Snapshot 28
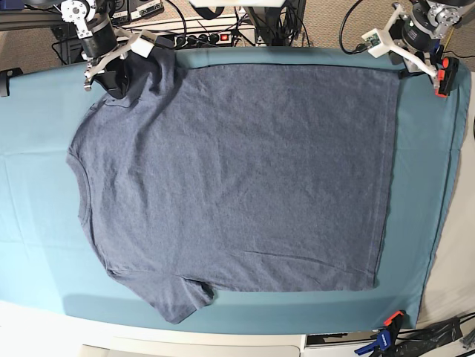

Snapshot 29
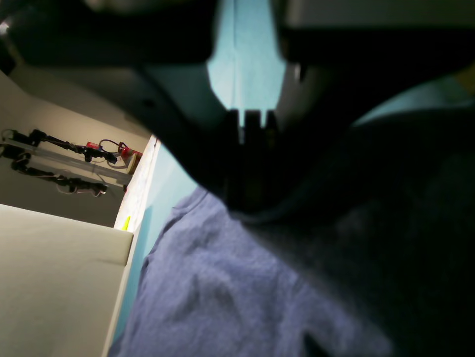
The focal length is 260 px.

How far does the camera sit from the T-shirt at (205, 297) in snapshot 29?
217 mm.

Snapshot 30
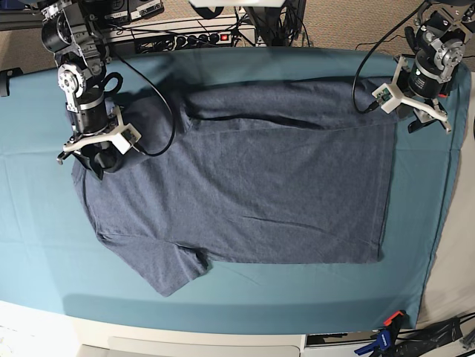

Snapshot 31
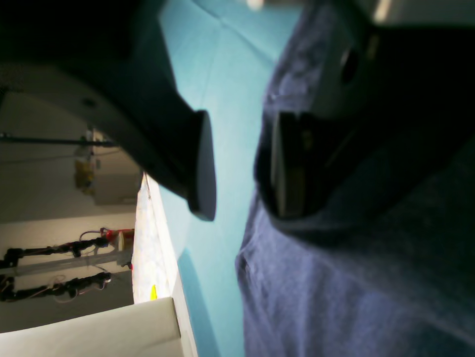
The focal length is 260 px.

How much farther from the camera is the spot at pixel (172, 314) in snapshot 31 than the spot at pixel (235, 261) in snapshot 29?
387 mm.

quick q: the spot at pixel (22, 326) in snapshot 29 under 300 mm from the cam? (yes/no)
No.

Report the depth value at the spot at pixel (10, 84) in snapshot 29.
3138 mm.

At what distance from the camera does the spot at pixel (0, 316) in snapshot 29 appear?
511 mm.

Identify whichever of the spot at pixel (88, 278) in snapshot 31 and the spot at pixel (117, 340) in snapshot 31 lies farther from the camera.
The spot at pixel (88, 278) in snapshot 31.

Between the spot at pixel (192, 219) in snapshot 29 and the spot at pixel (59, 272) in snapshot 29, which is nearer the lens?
The spot at pixel (192, 219) in snapshot 29.

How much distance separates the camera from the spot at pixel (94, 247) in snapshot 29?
678 mm.

